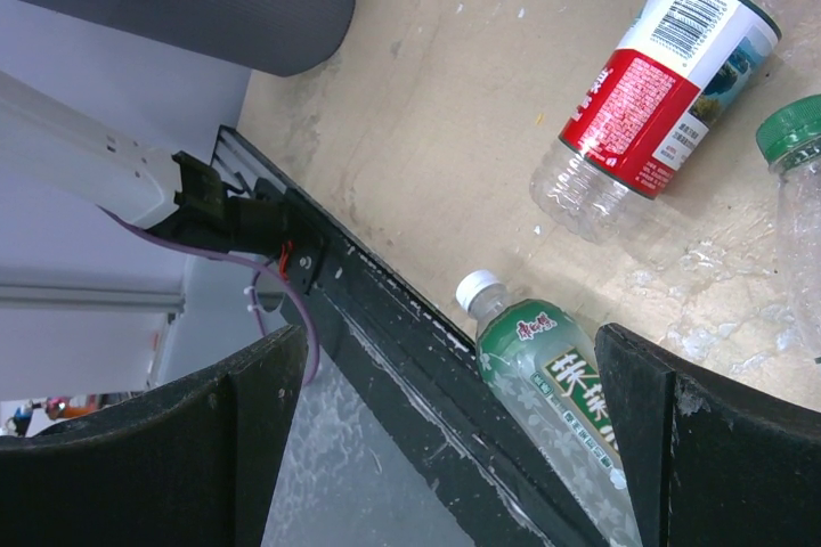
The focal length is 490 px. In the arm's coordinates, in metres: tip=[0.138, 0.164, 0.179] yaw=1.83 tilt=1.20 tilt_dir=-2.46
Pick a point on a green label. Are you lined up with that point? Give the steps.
Green label: at (575, 376)
Going straight down, the gripper lands at: (680, 334)
Gap right in the image ≈ -0.034 m
Gap up in the image ≈ -0.022 m
Image right, in the arm's axes = (cos(yaw), sin(yaw)) = (cos(1.83), sin(1.83)) = (-0.256, 0.967)
Image up, in the arm's axes = (-sin(yaw), cos(yaw)) = (-0.967, -0.256)
Move = gap right * image right + gap up * image up = -0.034 * (-0.256, 0.967) + (-0.022) * (-0.967, -0.256) = (0.030, -0.027) m
New position = tip + move = (0.138, 0.164) + (0.030, -0.027) = (0.168, 0.137) m
Distance to move = sqrt(0.030^2 + (-0.027)^2) = 0.040 m
Lined up (within 0.02 m)? 0.040 >= 0.02, so no
